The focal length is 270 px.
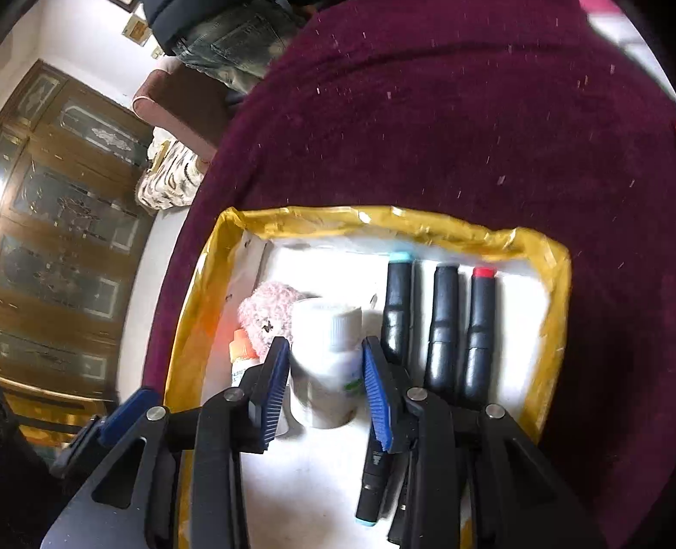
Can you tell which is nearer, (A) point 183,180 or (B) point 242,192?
(B) point 242,192

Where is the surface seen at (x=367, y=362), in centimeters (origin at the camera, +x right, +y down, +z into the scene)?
(1.2, 3.6, 10.5)

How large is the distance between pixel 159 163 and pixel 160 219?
74.5cm

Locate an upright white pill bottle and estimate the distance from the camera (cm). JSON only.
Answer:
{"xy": [326, 367], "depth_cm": 10.1}

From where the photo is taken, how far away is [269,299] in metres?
0.143

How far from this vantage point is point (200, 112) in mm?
908

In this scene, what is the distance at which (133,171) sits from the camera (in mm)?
2039

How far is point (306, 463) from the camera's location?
5.23 inches

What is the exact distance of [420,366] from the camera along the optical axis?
114mm

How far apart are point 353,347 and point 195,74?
1323 mm

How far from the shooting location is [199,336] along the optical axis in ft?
0.524

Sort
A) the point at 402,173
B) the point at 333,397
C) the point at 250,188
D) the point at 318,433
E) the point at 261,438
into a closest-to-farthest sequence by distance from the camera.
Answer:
the point at 261,438
the point at 333,397
the point at 318,433
the point at 402,173
the point at 250,188

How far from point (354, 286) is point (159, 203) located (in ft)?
7.539

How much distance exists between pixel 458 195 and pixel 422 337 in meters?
0.084

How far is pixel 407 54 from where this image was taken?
194 millimetres

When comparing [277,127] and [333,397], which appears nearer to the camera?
[333,397]

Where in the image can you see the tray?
(552, 268)

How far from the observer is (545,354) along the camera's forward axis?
0.071 m

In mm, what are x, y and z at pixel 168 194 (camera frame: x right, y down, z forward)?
(-1233, -593, 1602)

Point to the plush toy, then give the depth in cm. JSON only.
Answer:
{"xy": [268, 309], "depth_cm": 14.2}
